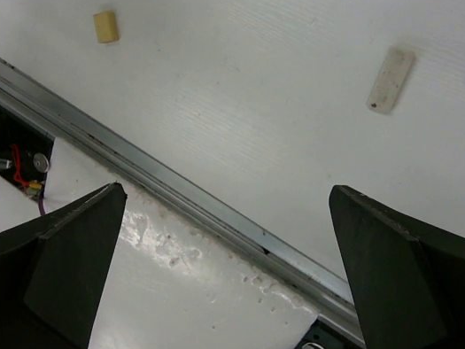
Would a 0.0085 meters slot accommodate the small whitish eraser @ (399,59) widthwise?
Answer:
No.
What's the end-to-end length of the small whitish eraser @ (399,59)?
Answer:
~0.055 meters.
